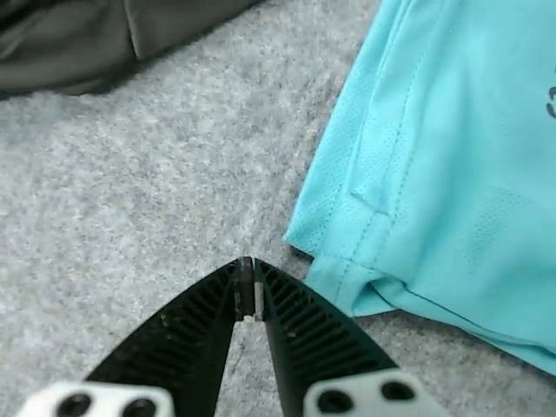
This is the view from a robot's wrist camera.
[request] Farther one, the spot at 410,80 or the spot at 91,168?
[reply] spot at 91,168
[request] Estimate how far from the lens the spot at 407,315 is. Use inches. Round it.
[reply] 6
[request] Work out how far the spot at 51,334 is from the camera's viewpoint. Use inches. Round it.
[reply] 6
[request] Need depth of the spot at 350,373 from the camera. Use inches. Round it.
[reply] 3
